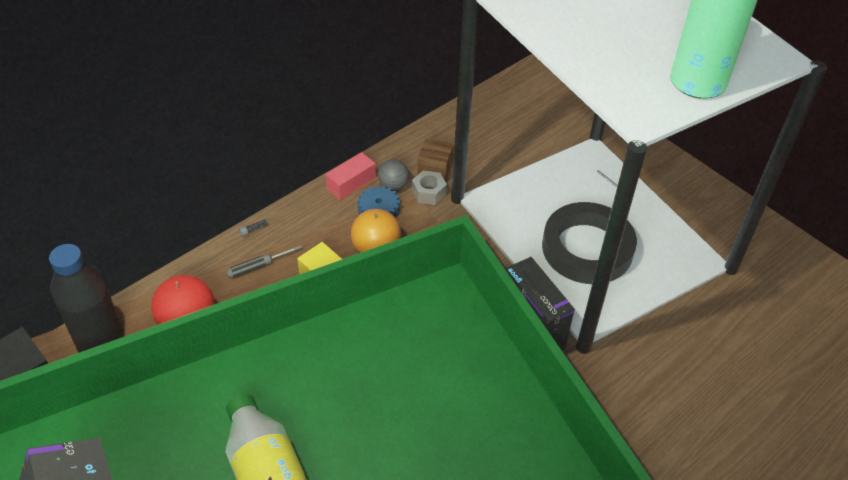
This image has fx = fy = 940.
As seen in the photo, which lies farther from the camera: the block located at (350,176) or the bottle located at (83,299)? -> the block
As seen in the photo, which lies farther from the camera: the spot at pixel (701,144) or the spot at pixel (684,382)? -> the spot at pixel (701,144)
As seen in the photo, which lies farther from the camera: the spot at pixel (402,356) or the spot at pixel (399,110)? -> the spot at pixel (399,110)
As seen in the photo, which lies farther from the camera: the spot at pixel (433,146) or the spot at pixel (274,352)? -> the spot at pixel (433,146)
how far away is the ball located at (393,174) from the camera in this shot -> 117.5 cm
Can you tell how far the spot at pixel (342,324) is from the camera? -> 106.2 cm
